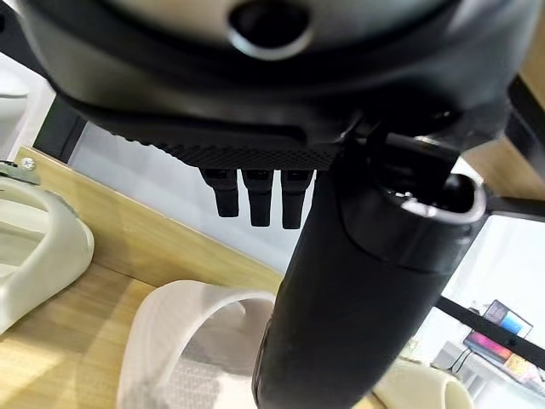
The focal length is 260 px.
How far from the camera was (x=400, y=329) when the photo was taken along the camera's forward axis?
62 millimetres

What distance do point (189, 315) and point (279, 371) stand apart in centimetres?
8.6

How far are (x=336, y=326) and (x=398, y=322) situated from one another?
0.049ft

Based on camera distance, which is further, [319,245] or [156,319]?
[156,319]

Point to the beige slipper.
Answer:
(196,342)

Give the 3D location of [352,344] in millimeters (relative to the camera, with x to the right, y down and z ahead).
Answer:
(17, 34, 67)

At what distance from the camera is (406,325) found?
0.202 ft

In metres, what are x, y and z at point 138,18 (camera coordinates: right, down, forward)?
(-0.023, -0.030, 0.040)

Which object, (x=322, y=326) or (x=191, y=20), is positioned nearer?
(x=191, y=20)

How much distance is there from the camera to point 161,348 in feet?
0.441

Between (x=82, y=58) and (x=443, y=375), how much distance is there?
0.387m

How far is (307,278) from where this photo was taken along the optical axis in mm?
65

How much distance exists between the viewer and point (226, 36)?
0.134ft

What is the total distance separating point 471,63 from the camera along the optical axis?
0.145 feet

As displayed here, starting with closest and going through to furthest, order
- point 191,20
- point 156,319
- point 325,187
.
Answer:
point 191,20 → point 325,187 → point 156,319

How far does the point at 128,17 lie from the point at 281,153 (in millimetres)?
40

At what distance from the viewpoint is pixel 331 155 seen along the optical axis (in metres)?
0.068

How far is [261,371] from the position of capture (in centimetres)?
9.5
